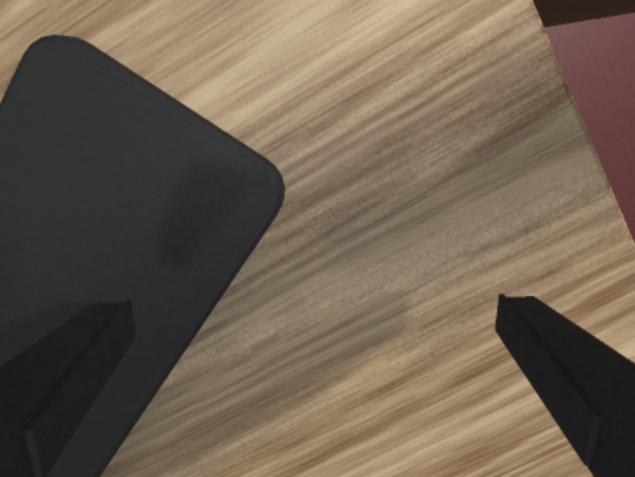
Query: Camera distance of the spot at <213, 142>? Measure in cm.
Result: approximately 12.8 centimeters
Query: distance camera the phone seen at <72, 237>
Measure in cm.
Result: approximately 13.8 centimeters
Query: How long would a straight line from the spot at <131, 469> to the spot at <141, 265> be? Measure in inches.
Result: approximately 3.3 inches
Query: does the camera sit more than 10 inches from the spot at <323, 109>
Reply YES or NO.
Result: NO
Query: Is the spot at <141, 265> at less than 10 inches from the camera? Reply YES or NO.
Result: YES
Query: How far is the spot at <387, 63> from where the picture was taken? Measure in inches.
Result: approximately 5.0 inches
